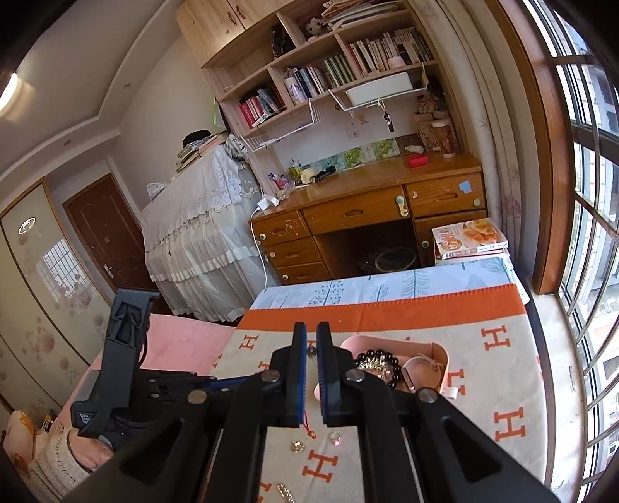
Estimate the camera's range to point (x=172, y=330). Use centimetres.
102.2 cm from the camera.

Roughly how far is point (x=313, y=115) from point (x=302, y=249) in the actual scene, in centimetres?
roughly 71.6 cm

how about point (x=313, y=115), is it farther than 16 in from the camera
Yes.

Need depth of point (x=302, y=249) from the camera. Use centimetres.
125.4 cm or so.

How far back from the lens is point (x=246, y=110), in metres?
It's about 1.223 m away.

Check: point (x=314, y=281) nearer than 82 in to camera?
Yes.

